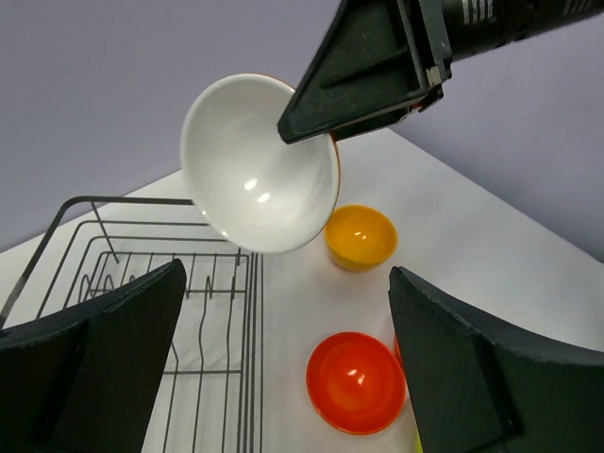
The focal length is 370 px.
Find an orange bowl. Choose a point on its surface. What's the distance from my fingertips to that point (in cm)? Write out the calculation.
Where the fingertips would meet: at (285, 272), depth ~ 14.9 cm
Orange bowl: at (355, 379), depth ~ 44.5 cm
Forward = object depth - fingertip depth = 44.5 - 14.9 = 29.6 cm
Right of the fingertips ~ 7.2 cm
Down from the fingertips ~ 16.5 cm
Total distance = sqrt(forward**2 + right**2 + down**2) = sqrt(29.6**2 + 7.2**2 + 16.5**2) = 34.6 cm
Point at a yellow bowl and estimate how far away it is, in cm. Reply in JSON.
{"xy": [361, 238], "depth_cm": 59.4}
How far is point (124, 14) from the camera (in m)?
0.449
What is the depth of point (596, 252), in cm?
67.3
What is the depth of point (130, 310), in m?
0.103
